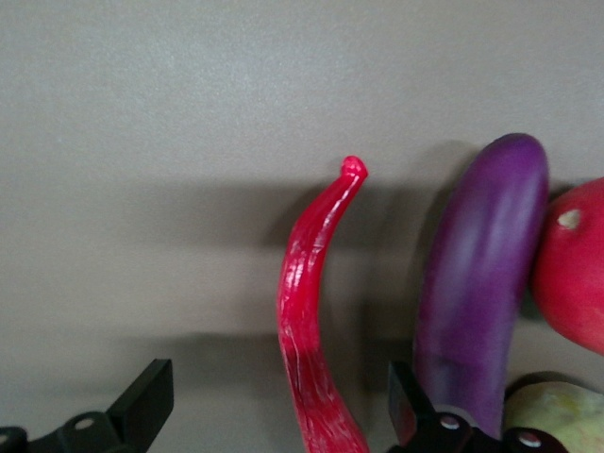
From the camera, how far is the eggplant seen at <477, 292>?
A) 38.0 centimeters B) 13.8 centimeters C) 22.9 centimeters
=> B
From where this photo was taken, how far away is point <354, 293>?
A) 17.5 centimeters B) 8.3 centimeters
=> A
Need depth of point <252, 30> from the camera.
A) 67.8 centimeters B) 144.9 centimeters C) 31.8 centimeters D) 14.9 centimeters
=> D
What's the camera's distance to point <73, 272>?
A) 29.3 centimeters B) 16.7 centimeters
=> B
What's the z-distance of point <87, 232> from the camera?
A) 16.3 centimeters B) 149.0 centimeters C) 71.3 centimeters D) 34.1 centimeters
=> A
